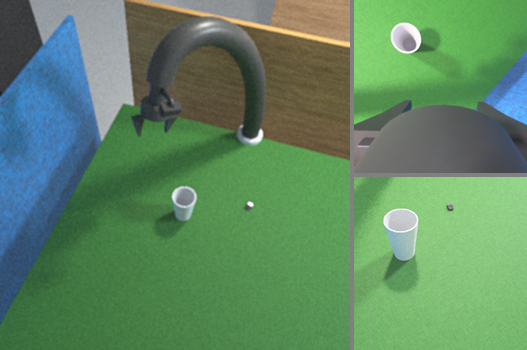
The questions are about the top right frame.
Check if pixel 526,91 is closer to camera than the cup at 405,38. no
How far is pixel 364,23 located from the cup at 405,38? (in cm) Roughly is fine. 13cm
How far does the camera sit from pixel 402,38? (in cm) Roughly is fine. 35cm
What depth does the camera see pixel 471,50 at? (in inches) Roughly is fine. 17in
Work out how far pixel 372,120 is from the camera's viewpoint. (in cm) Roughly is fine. 8cm
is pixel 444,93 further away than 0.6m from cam no
